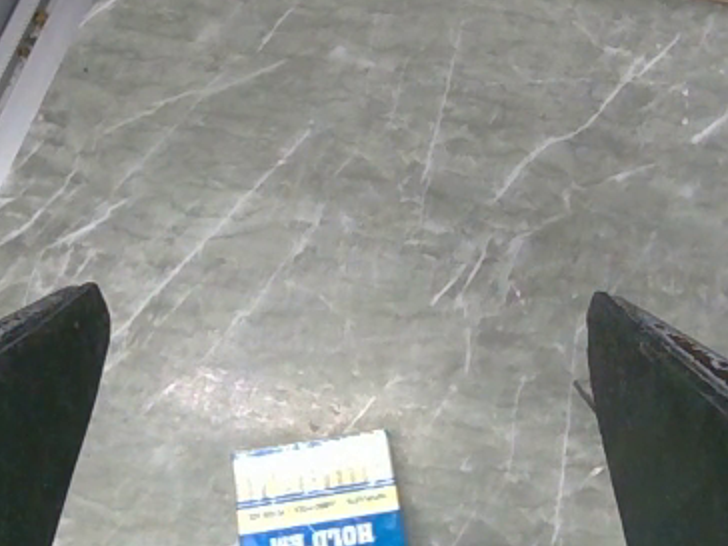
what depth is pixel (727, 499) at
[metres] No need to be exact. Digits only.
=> 0.09
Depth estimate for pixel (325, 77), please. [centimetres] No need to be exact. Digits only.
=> 42
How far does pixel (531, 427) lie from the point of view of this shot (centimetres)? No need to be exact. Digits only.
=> 38
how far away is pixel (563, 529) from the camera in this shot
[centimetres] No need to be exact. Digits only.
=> 37
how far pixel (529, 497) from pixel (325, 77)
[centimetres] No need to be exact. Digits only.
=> 22
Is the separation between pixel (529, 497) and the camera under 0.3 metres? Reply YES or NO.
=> NO
